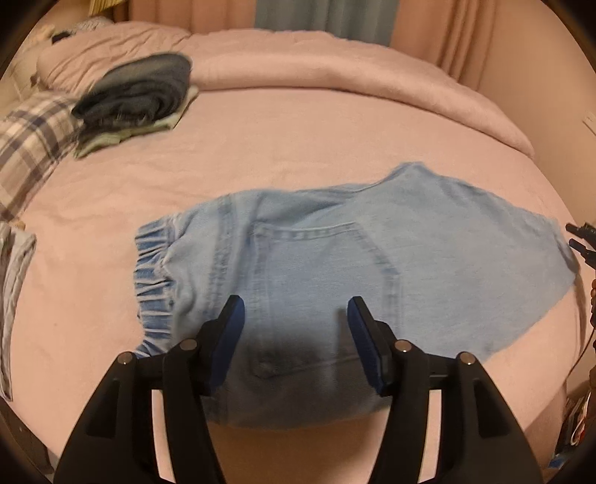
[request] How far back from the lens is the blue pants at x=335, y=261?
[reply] around 140 mm
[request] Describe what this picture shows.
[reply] An open black gripper is over a bed with pink bedding, where a light blue denim garment is laid out near some other folded fabrics.
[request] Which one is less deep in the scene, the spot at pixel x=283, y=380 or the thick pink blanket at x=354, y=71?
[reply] the spot at pixel x=283, y=380
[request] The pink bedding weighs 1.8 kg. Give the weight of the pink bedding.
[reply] The pink bedding weighs 1.8 kg.
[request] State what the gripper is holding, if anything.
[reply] The gripper doesn't appear to be holding anything; its jaws are open.
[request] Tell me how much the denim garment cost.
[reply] Can't tell from the photo.
